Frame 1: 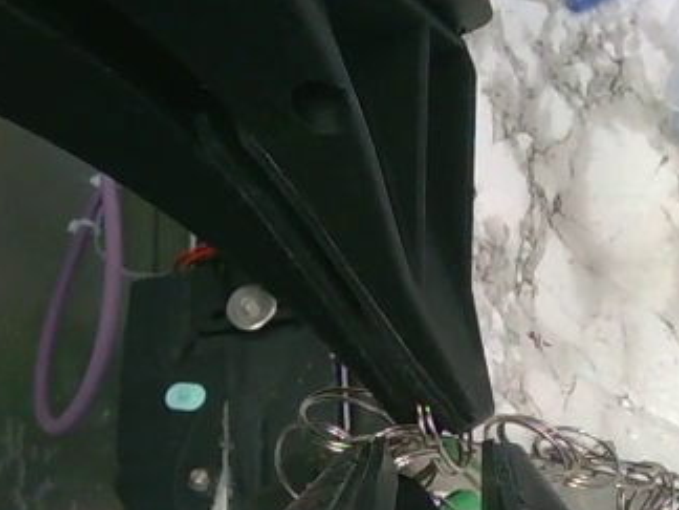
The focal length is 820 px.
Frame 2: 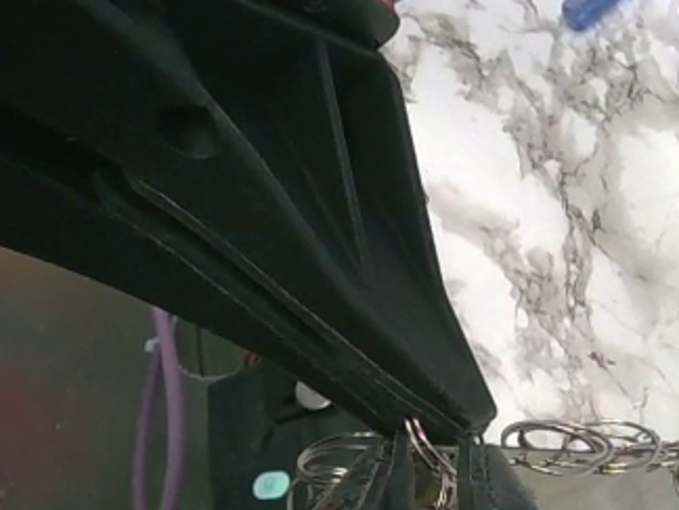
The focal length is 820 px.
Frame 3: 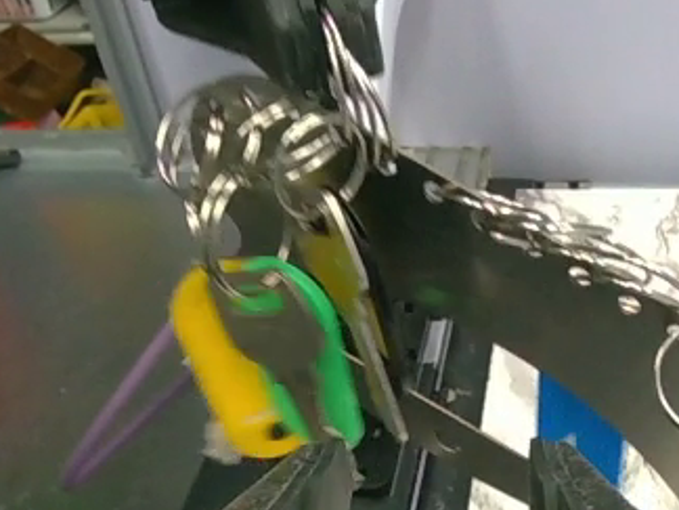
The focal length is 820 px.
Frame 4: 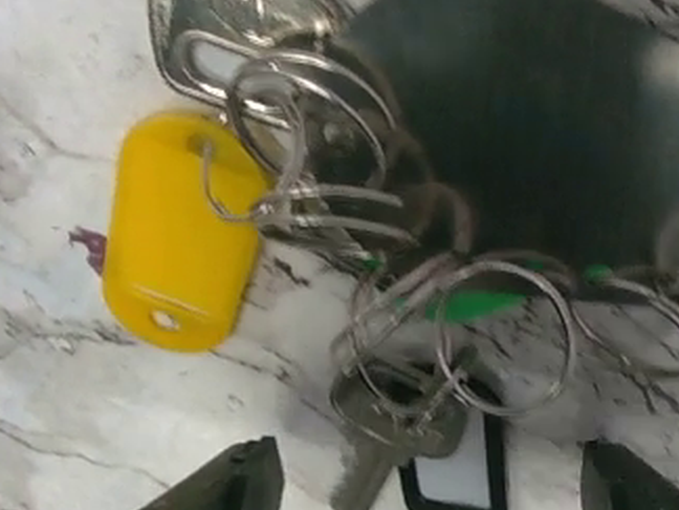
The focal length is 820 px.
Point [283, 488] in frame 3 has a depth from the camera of 11.6 centimeters.
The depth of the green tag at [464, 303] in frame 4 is 12.8 centimeters.
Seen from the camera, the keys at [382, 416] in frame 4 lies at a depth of 14.6 centimeters.
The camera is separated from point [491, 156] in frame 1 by 50.0 centimeters.
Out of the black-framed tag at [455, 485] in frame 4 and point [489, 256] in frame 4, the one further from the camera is the black-framed tag at [455, 485] in frame 4.
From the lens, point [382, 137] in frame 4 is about 11.6 centimeters away.
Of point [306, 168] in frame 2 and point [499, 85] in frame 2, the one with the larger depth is point [499, 85] in frame 2.
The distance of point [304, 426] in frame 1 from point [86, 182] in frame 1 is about 24.8 centimeters.
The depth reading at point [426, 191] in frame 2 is 53.2 centimeters.
